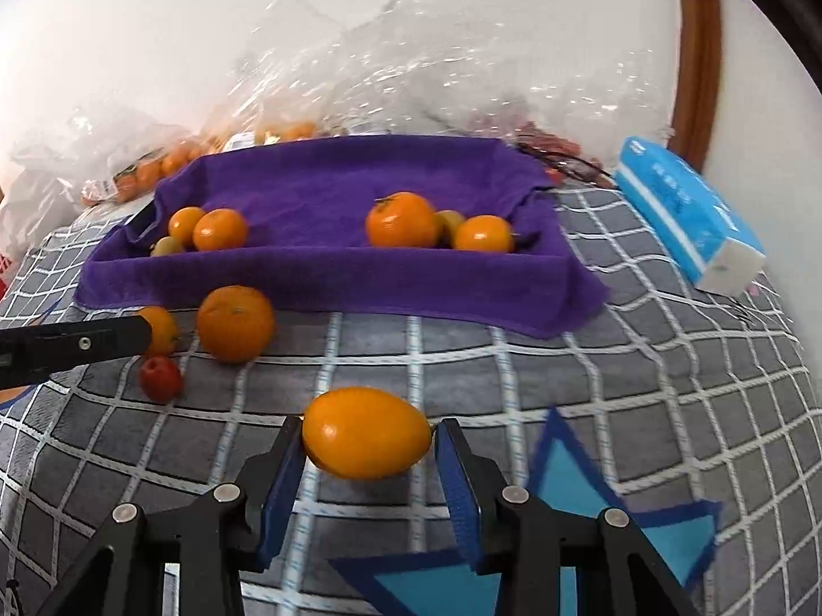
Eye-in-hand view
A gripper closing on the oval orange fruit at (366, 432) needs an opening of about 4.2 cm.
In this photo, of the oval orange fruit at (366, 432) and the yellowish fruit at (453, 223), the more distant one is the yellowish fruit.
